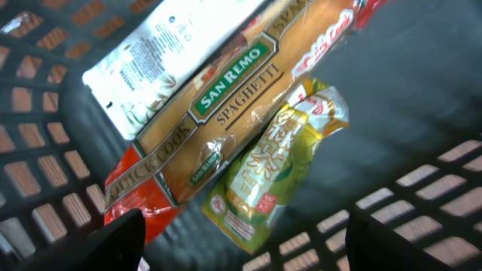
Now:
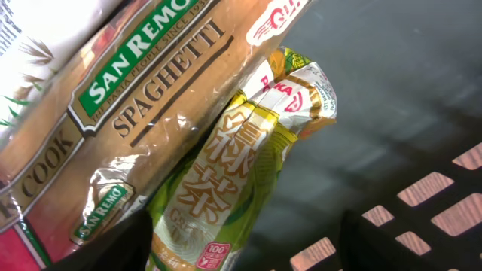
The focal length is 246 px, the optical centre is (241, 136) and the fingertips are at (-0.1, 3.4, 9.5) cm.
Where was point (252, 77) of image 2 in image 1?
[293, 94]
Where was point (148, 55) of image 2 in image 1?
[236, 82]
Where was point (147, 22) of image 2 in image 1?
[236, 64]
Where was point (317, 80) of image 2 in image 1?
[333, 96]
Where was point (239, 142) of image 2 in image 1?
[285, 130]
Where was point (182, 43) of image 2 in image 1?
[256, 75]
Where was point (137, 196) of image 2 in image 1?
[224, 161]
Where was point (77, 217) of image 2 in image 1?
[191, 170]
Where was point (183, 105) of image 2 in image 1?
[256, 107]
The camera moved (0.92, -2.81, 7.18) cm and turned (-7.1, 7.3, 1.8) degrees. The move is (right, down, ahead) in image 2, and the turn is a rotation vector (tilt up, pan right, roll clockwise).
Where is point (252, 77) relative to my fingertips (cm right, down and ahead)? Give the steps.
Same point in image 1: (293, 94)
Lens distortion: small
Without the rotation = (293, 94) rotated by (7.1, -7.3, -1.8) degrees = (260, 62)
Disparity in y = 62 - 77 = -15 px
Pixels from centre = 62 - 136 = -74 px
Depth = (focal length * move down - pixels from centre * move ahead) / disparity = (246 * (-2.81) - (-74) * 7.18) / (-15) = (-691.26 - (-531.32)) / (-15) = -159.94 / (-15) = 10.7 cm
Right of the camera = (x - centre x) * depth / focal length = (252 - 241) * 10.7 / 246 = 0.5 cm
Down from the camera = (y - centre y) * depth / focal length = (77 - 136) * 10.7 / 246 = -2.6 cm
Offset = (right, down, depth) - fingertips = (0.5, -2.6, 10.7) - (-0.1, 3.4, 9.5) = (0.6, -6.0, 1.2) cm
Would the fingertips close on that exact spot? no
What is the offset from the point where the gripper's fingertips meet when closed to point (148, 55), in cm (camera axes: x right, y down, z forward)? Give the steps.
Same point in image 1: (236, 82)
Lens distortion: small
Without the rotation = (236, 82) rotated by (7.1, -7.3, -1.8) degrees = (201, 49)
Disparity in x = 201 - 148 = 53 px
Pixels from centre = 201 - 241 = -40 px
Depth = (focal length * move right - pixels from centre * move ahead) / disparity = (246 * 0.92 - (-40) * 7.18) / 53 = (226.32 - (-287.2)) / 53 = 513.52 / 53 = 9.7 cm
Right of the camera = (x - centre x) * depth / focal length = (148 - 241) * 9.7 / 246 = -3.7 cm
Down from the camera = (y - centre y) * depth / focal length = (55 - 136) * 9.7 / 246 = -3.2 cm
Offset = (right, down, depth) - fingertips = (-3.7, -3.2, 9.7) - (-0.1, 3.4, 9.5) = (-3.6, -6.6, 0.2) cm
Would the fingertips close on that exact spot? no
